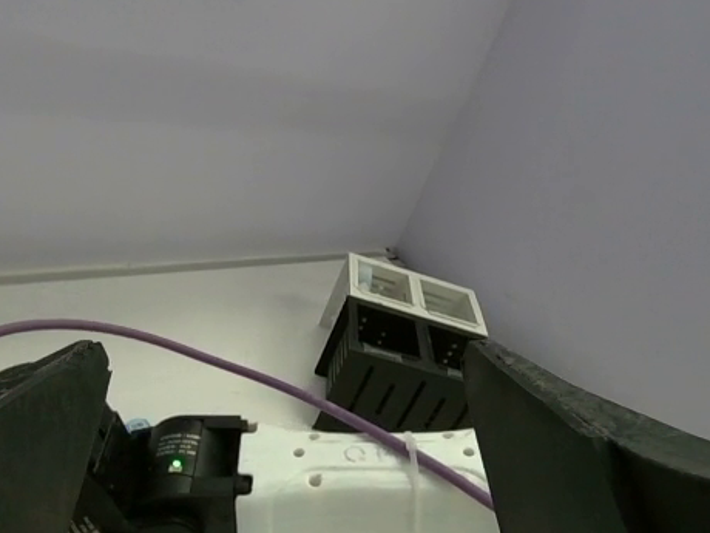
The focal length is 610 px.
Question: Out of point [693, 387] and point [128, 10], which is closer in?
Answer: Point [128, 10], it seems.

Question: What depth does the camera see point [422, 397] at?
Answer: Depth: 68.8 cm.

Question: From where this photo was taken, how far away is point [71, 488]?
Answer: About 12.4 cm from the camera.

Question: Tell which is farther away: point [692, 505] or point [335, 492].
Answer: I think point [335, 492].

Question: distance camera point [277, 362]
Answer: Maybe 78.7 cm.

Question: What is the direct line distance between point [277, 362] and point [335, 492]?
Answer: That's roughly 44.6 cm.

